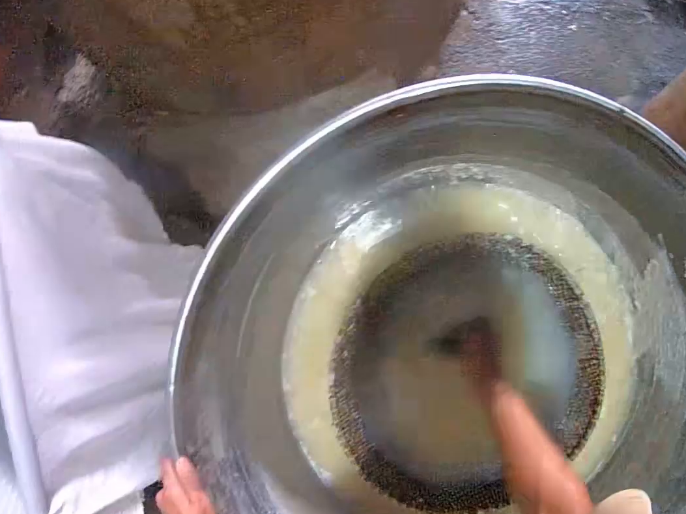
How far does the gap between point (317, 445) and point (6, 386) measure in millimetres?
606

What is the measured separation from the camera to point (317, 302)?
0.789 metres

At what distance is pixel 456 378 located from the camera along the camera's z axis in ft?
2.333

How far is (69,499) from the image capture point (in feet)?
0.944

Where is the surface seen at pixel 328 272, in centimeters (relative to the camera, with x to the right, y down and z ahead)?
(-2.8, 3.1, 79.5)

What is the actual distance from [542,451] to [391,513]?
41.2 cm

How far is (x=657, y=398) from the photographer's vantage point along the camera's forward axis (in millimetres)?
538

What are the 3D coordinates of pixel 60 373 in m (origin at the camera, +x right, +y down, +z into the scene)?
(-0.287, 0.108, 0.322)

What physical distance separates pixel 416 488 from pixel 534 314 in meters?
0.413

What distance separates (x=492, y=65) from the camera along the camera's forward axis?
111.3 cm

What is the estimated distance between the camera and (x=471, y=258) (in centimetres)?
70.3

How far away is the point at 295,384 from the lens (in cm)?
77.7

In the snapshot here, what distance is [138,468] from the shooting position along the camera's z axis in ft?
1.318

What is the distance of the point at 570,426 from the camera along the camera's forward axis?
65.0cm

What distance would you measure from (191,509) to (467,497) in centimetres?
55.6

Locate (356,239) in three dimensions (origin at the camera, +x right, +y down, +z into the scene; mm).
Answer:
(26, -34, 787)

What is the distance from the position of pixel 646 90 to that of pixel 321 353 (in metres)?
1.367
